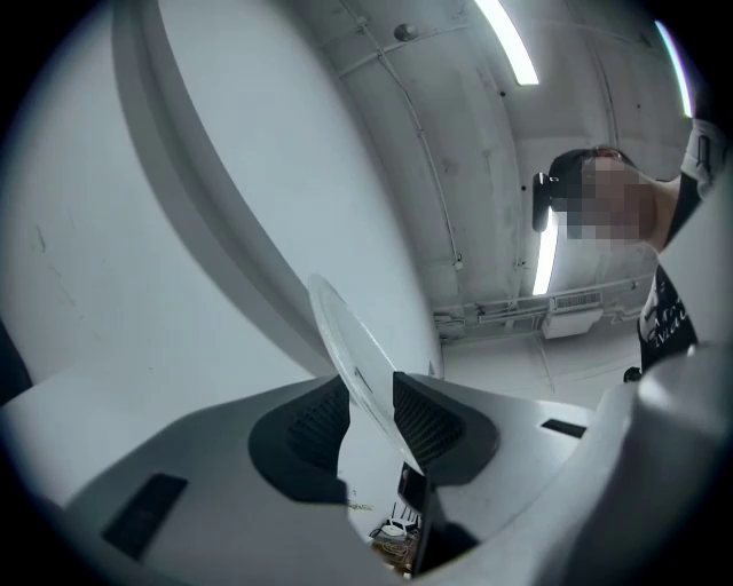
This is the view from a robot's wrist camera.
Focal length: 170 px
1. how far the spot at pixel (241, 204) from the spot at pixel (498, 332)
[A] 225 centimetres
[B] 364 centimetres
B
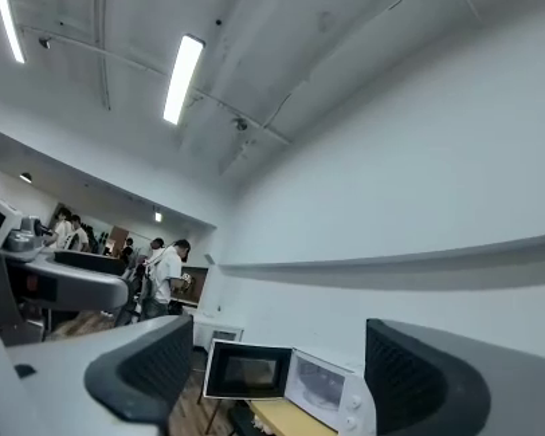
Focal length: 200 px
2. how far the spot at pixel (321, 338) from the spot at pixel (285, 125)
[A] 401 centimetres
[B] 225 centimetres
B
